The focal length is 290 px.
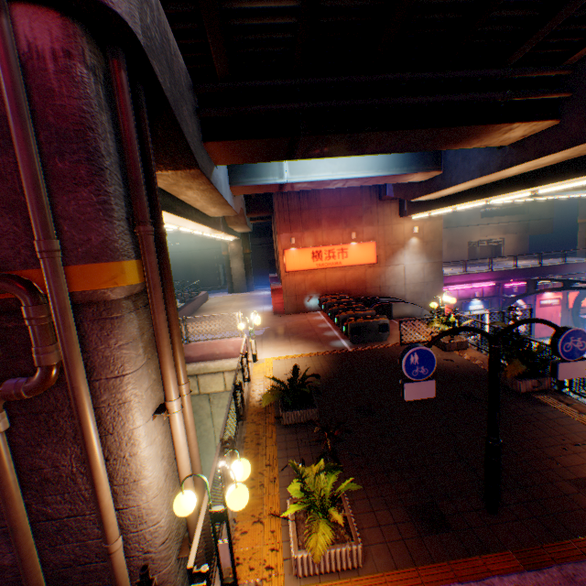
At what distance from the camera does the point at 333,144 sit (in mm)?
8328

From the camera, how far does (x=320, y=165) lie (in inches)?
508

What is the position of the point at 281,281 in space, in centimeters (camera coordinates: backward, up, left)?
(-2155, 84, 84)

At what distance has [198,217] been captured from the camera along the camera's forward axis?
40.9 feet

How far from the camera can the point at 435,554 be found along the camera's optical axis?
4559mm

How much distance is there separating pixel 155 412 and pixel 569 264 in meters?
36.8

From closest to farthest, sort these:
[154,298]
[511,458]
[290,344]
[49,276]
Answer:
1. [49,276]
2. [154,298]
3. [511,458]
4. [290,344]

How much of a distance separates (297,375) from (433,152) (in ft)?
38.5

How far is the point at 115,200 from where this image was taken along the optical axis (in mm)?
3732

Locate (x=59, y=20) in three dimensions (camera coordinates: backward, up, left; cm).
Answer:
(-325, 303, 259)

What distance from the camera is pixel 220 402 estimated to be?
13609 mm

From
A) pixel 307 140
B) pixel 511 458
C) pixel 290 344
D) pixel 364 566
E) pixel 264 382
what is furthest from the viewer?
pixel 290 344

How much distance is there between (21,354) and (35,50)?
3547 millimetres

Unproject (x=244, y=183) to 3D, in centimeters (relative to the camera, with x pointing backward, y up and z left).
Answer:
(-1273, 475, 209)

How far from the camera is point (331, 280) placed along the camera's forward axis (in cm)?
2153

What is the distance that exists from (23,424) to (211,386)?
9.89 meters

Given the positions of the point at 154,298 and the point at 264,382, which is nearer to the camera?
the point at 154,298

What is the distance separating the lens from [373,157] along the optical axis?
13.0 m

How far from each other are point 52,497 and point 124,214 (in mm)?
4036

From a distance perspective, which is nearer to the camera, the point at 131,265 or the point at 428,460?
the point at 131,265

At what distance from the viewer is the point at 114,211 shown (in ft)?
12.2

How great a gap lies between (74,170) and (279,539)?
6.31 metres
